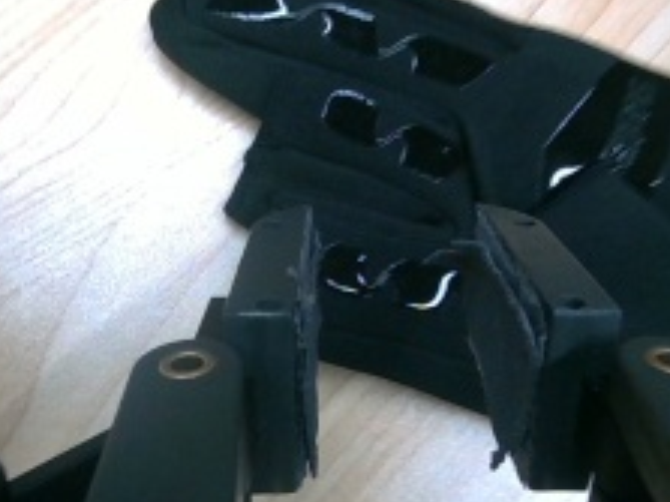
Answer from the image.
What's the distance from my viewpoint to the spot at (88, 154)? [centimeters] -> 15.5 cm.
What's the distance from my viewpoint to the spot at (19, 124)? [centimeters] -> 15.6 cm.
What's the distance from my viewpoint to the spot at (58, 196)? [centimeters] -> 15.1 cm.
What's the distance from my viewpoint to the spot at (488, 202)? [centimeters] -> 15.5 cm.
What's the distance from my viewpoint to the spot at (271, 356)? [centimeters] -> 7.9 cm.
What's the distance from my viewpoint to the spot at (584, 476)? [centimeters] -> 8.2 cm.
